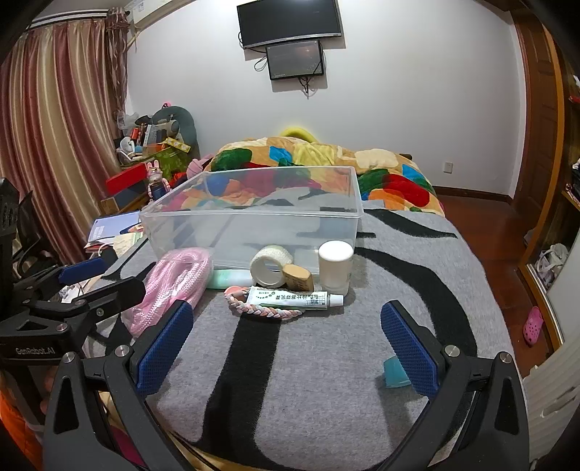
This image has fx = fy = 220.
Input: If the camera focused exactly on the teal cup at <395, 373>, would the wooden cap at <298, 274> be blurred because it lies behind the focus or in front of the focus?
Output: Behind the focus
Input: For someone looking through this camera's viewfinder, is the teal cup at <395, 373> on their right or left?
Output: Right
Input: Sweeping the gripper from the image's left edge toward its right edge, which object does it meet first, the white tape roll at <270, 266> or the teal cup at <395, 373>?
Output: The white tape roll
Input: Moving straight at a fixed speed, which of the teal cup at <395, 373> or the white tube at <290, 299> would take the camera more seconds to touch?
Output: The white tube
